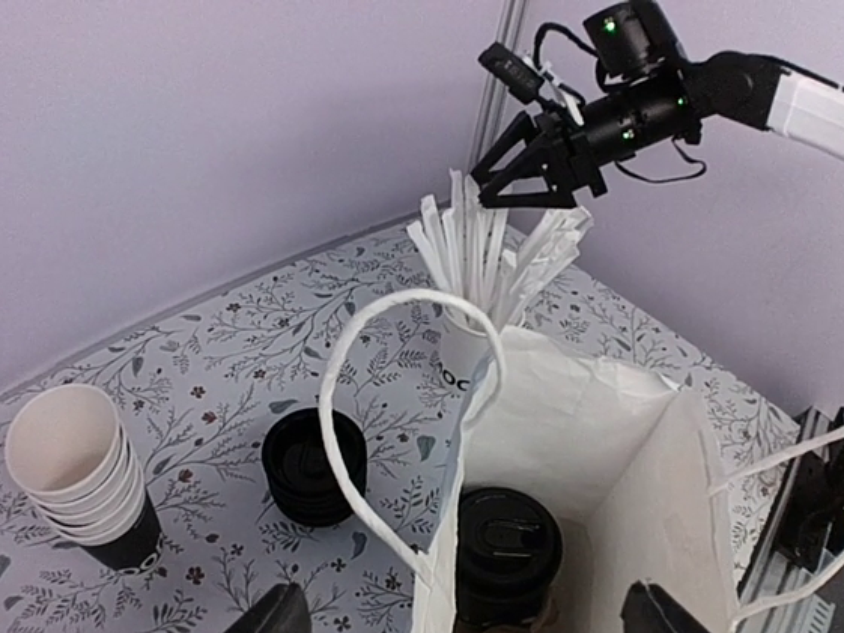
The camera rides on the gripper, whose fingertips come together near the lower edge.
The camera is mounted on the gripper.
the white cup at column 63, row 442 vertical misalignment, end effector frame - down by 3.8 inches
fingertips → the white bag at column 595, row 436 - 9.3 inches
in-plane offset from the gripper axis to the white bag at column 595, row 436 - right by 3.2 inches and down by 3.8 inches
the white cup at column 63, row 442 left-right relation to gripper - left
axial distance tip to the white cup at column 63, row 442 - 6.7 inches
